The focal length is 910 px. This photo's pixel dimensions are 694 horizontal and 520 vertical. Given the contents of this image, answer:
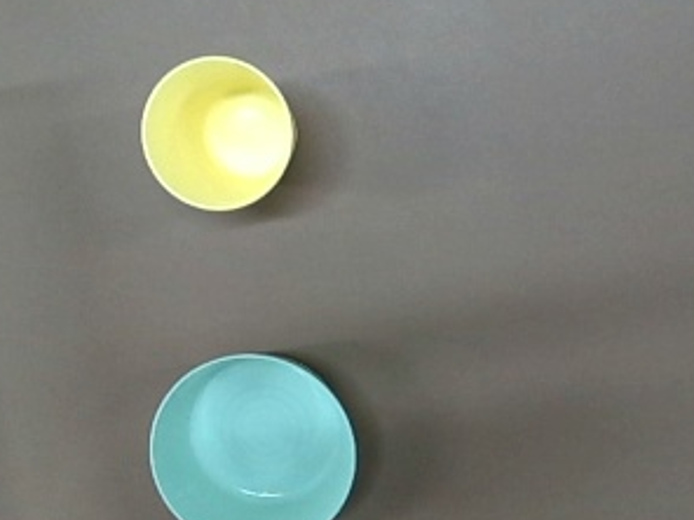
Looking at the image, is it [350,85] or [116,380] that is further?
[116,380]

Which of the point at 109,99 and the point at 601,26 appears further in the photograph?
the point at 109,99

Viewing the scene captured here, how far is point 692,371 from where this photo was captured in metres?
0.54

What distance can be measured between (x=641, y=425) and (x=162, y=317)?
0.30m

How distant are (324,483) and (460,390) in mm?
102

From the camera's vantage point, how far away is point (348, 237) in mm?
546

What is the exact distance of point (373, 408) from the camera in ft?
1.84

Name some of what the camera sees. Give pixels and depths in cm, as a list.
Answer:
- bowl (254,453): 57.1 cm
- cup (219,134): 53.0 cm

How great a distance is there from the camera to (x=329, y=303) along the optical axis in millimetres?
554

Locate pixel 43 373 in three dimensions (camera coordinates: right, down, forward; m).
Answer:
(-0.191, 0.072, 0.578)

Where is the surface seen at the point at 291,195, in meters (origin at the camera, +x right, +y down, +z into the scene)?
(-0.032, -0.038, 0.544)

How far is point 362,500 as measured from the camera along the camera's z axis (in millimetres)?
573

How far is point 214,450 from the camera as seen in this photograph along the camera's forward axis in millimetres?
572

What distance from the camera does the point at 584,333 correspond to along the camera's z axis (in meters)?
0.54

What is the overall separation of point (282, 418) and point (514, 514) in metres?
0.16

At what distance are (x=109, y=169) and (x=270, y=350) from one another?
14.6 centimetres

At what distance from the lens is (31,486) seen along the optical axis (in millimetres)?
592

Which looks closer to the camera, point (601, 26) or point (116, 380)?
point (601, 26)
